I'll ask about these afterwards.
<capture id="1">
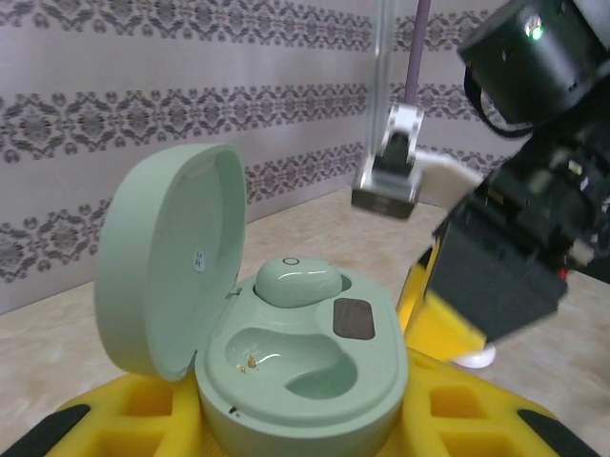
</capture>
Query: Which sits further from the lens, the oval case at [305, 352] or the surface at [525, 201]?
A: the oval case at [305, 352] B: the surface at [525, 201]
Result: B: the surface at [525, 201]
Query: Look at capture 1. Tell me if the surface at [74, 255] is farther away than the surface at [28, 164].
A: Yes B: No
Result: A: Yes
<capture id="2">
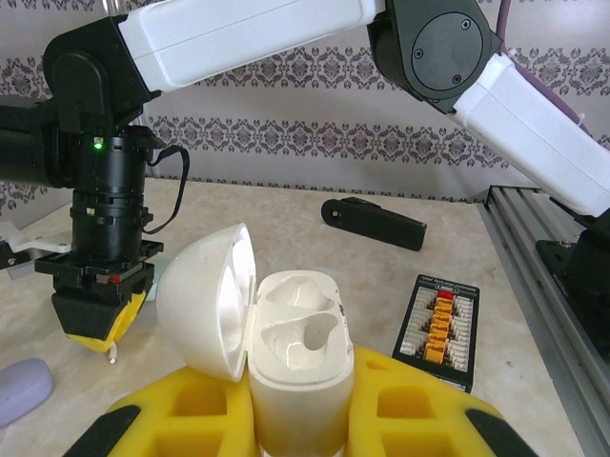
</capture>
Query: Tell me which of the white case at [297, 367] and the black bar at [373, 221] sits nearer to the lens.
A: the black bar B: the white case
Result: B: the white case
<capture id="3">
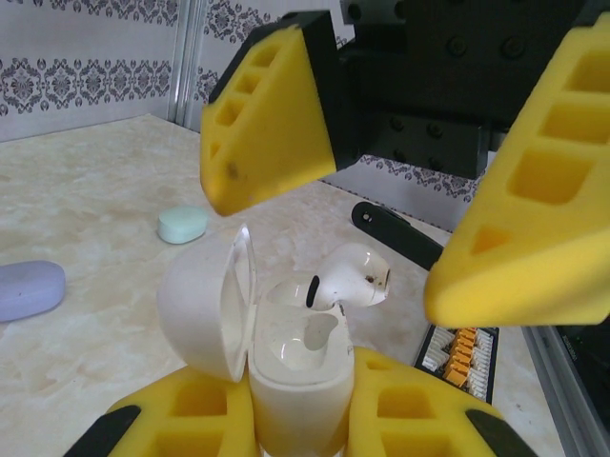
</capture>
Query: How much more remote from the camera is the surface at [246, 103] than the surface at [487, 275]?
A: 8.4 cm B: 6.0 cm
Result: B: 6.0 cm
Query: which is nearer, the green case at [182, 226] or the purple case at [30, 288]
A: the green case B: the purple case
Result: B: the purple case
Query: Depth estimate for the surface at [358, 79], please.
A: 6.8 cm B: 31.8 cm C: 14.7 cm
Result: C: 14.7 cm
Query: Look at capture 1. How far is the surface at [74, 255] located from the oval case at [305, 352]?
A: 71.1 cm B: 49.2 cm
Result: B: 49.2 cm
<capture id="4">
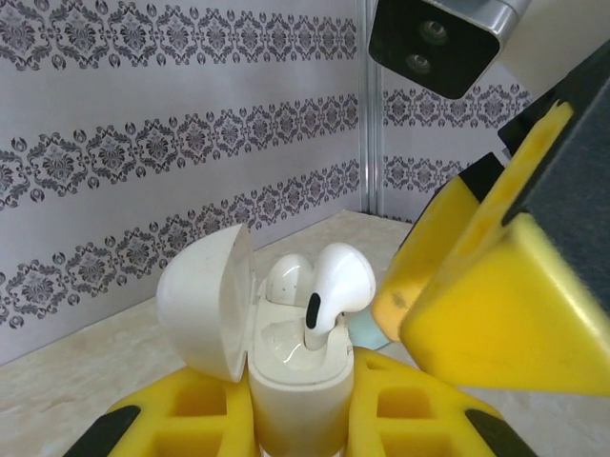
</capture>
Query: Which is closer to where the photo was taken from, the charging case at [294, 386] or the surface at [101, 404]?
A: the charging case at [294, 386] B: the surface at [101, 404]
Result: A: the charging case at [294, 386]
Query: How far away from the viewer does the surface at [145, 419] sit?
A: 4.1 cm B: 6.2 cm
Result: B: 6.2 cm
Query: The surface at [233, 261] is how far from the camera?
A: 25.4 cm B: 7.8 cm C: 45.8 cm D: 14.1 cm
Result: B: 7.8 cm
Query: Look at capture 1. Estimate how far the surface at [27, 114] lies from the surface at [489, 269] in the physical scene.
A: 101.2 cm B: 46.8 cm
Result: B: 46.8 cm
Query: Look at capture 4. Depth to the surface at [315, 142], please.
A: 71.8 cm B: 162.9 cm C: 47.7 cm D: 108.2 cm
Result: A: 71.8 cm
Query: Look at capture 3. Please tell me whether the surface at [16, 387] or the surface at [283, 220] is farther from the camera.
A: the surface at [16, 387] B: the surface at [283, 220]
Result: B: the surface at [283, 220]
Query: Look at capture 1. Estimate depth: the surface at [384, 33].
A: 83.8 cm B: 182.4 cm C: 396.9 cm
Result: A: 83.8 cm
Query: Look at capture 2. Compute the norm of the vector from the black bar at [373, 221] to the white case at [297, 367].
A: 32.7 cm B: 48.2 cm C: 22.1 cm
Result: B: 48.2 cm
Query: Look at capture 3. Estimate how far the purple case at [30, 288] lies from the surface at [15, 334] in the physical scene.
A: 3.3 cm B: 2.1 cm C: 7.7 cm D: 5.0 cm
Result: A: 3.3 cm
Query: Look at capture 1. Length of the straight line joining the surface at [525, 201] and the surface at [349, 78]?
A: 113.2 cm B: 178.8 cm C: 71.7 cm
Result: C: 71.7 cm
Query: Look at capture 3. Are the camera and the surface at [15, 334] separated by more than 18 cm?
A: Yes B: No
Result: A: Yes
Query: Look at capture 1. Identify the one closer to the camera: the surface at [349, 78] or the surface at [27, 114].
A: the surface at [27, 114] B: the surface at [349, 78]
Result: A: the surface at [27, 114]
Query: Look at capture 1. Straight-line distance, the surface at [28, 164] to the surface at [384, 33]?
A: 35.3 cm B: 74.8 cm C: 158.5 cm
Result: B: 74.8 cm
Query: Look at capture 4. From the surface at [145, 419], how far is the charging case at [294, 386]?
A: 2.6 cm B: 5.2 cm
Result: A: 2.6 cm
